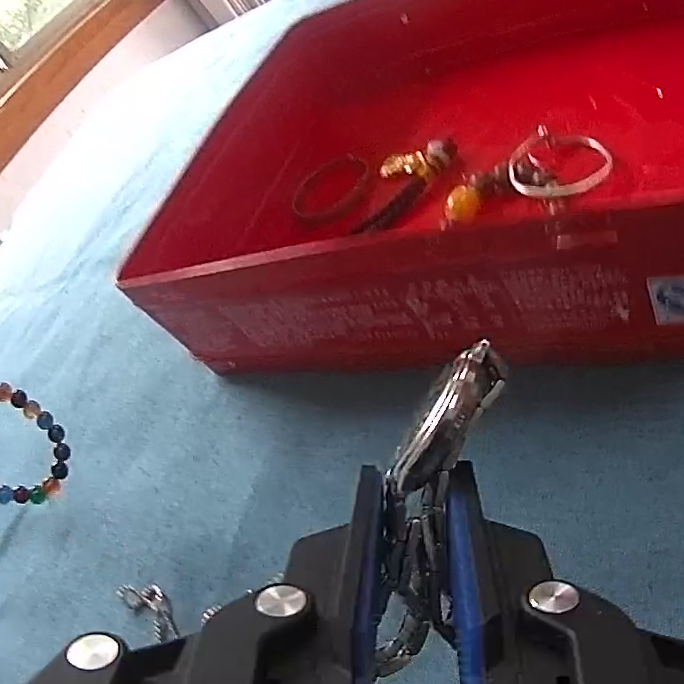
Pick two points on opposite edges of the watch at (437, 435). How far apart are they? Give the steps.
Real size ≈ 3.5 cm
Edge pixels: (399, 497), (493, 348)
Apparent size = sqrt((493 - 399)^2 + (497 - 348)^2) = 176 px
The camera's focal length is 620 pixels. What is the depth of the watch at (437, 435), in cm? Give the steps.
Depth = focal length * real size / apparent size = 620 * 3.5 / 176 = 12.3 cm
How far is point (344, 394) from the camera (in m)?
0.240
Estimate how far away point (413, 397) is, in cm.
22.3
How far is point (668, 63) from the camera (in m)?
0.269
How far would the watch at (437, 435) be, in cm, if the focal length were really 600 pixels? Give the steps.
Depth = focal length * real size / apparent size = 600 * 3.5 / 176 = 11.9 cm
